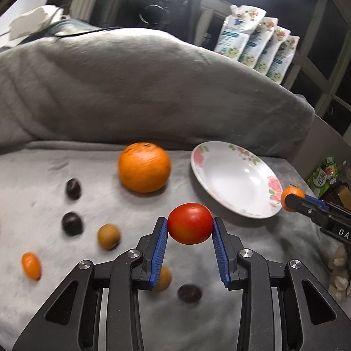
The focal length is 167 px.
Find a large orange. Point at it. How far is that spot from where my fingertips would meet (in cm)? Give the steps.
Where the fingertips would meet: pixel (189, 222), depth: about 13.1 cm
Large orange: pixel (144, 167), depth: about 19.1 cm
Forward = object depth - fingertip depth = 19.1 - 13.1 = 6.0 cm
Right of the fingertips: about -5.3 cm
Down from the fingertips: about -4.9 cm
Distance = sqrt(forward^2 + right^2 + down^2) = sqrt(6.0^2 + (-5.3)^2 + (-4.9)^2) = 9.4 cm
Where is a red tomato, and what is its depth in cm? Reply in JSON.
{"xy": [190, 223], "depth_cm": 10.6}
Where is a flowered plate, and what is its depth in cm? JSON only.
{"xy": [201, 150], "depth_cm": 28.9}
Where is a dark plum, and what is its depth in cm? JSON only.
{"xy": [189, 293], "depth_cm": 13.1}
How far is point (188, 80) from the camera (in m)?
0.215
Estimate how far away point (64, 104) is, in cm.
17.7
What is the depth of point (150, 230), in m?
0.186
